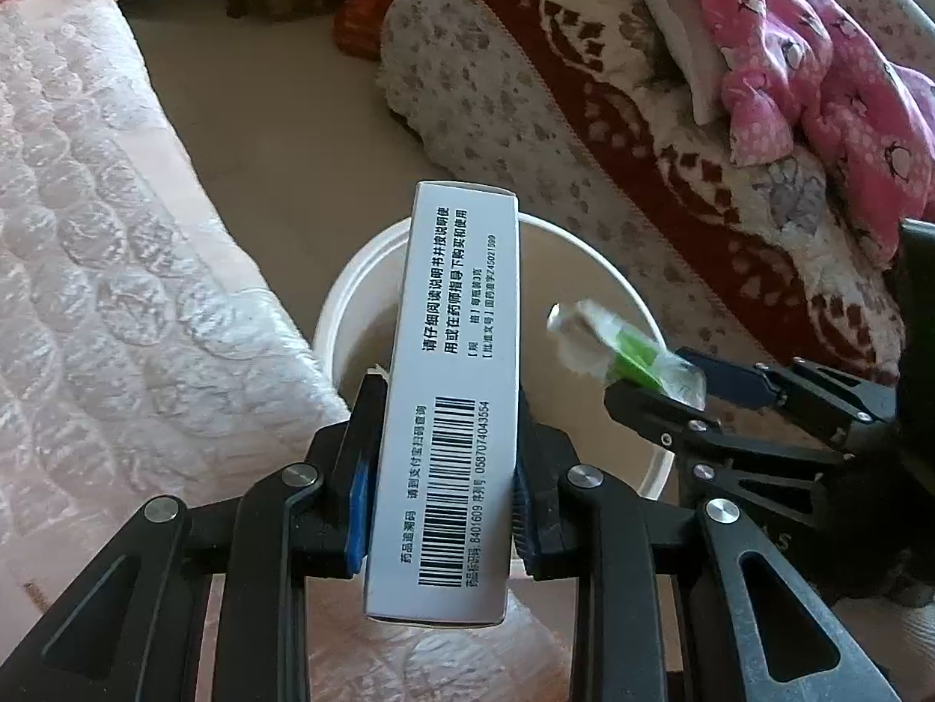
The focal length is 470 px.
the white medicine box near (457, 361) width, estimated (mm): 27
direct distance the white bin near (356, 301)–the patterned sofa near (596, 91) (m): 0.405
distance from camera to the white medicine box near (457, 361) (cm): 9.5
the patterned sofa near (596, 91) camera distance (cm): 51.3
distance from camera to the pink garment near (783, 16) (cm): 42.0
